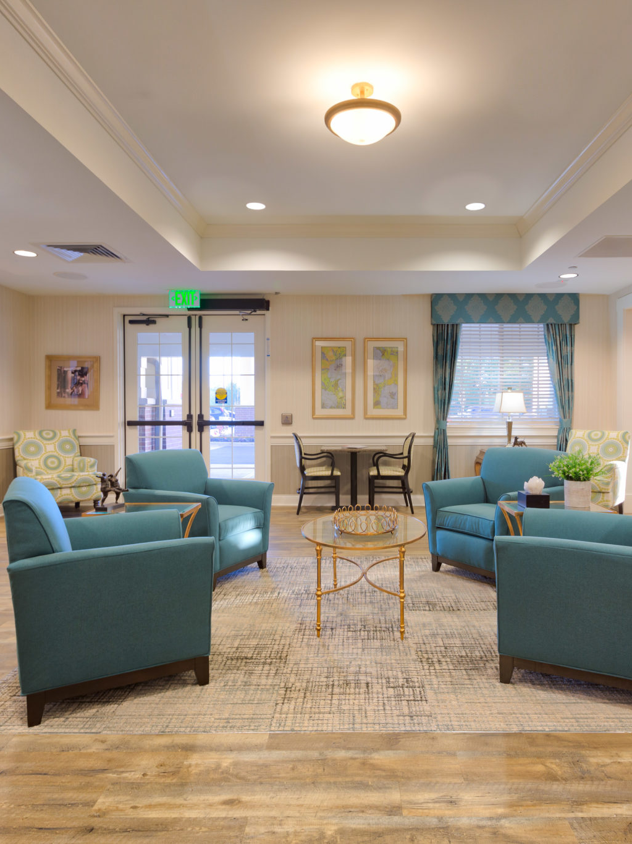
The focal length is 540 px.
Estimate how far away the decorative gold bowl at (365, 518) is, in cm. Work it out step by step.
Opposite edges: (332, 520), (397, 520)
Real size ≈ 36.9 cm
Apparent size = 397 - 332 = 65 px
Depth = focal length · real size / apparent size = 540 · 36.9 / 65 = 306.6 cm
